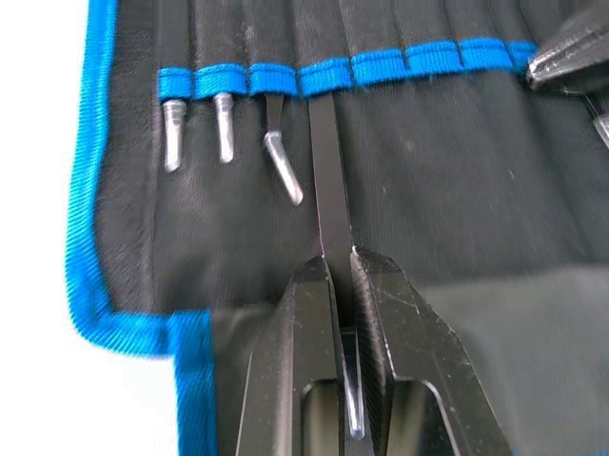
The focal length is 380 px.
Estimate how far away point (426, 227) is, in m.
0.111
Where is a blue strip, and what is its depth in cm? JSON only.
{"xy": [174, 80], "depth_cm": 12.4}
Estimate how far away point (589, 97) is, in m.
0.133
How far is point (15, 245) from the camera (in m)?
0.107
